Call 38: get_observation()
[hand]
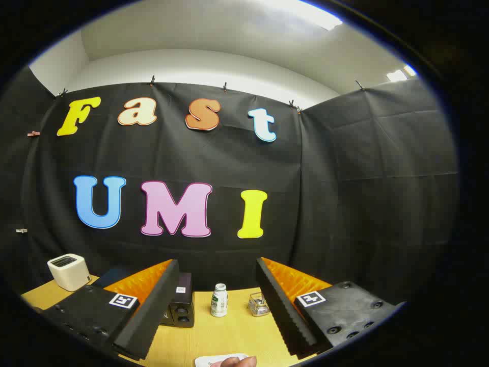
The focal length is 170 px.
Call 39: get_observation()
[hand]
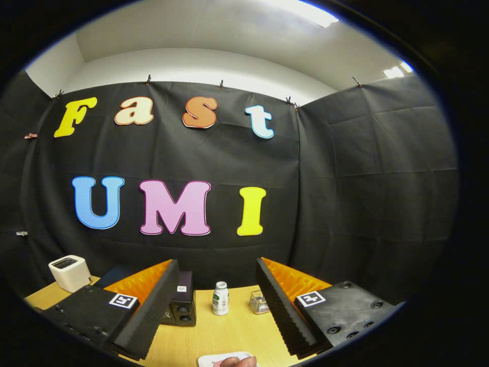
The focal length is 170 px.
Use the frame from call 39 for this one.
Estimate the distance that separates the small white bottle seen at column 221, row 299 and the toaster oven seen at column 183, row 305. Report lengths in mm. About 146 mm, straight-line.
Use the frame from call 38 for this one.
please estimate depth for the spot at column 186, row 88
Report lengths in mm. It's about 876 mm away.
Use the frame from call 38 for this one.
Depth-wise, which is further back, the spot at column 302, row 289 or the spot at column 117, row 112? The spot at column 117, row 112 is further away.
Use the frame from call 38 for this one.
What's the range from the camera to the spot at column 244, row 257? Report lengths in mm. Close to 851 mm.
